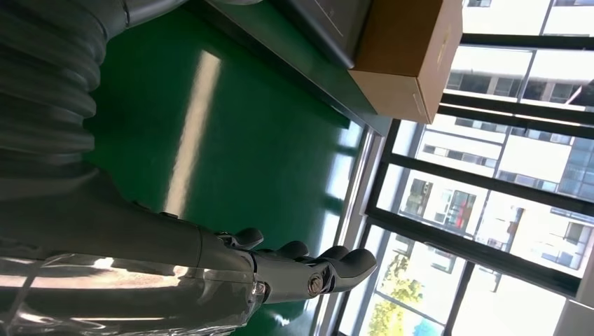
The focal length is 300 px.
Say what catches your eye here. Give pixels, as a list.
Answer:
- belt (245,140)

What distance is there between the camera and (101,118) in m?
0.245

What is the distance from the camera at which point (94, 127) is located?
0.242 metres
